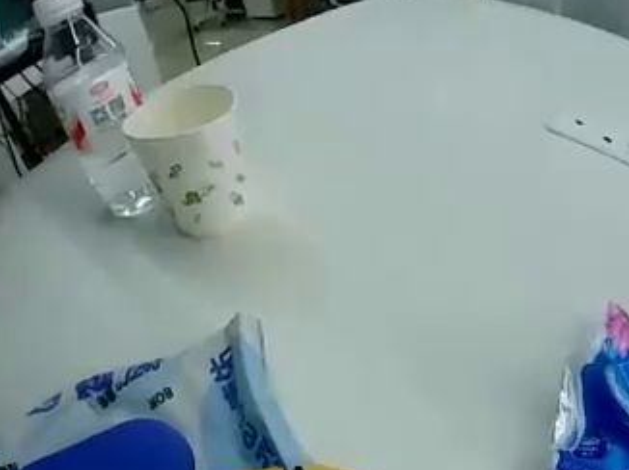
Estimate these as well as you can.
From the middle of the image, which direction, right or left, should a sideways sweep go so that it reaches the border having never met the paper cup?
right
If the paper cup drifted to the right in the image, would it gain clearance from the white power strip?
no
